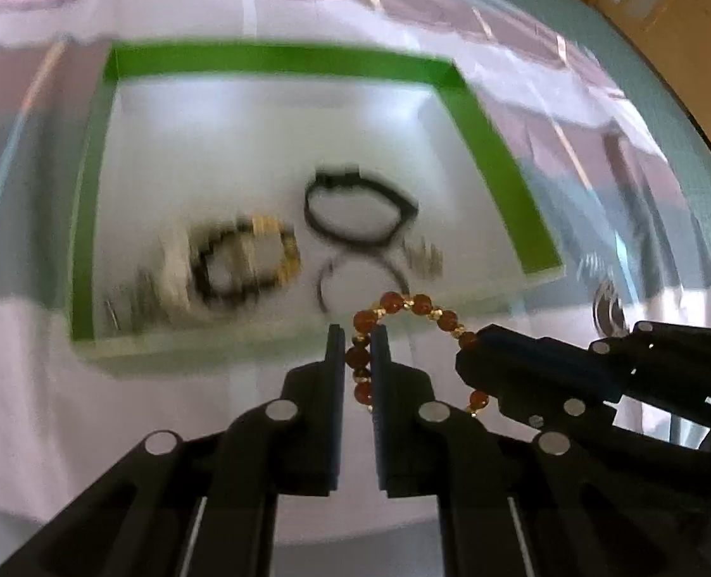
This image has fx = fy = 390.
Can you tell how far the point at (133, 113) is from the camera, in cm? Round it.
24 cm
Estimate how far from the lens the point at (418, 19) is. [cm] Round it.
44 cm
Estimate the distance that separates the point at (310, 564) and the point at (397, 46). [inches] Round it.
19 in
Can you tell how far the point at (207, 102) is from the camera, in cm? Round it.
26 cm
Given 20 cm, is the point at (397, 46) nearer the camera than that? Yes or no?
No
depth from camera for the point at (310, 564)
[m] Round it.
0.18 m
